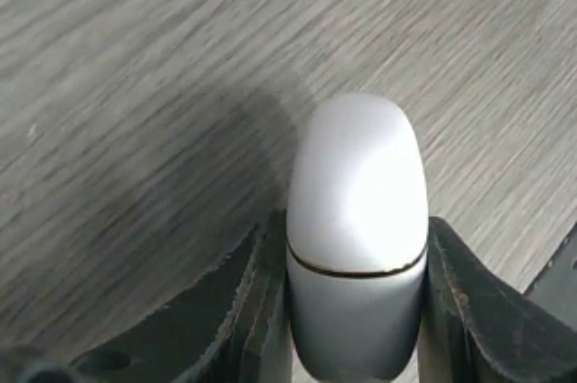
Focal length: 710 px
### gap between jaw tips and the earbud? Roughly is fine. Don't use digits.
forty-one millimetres

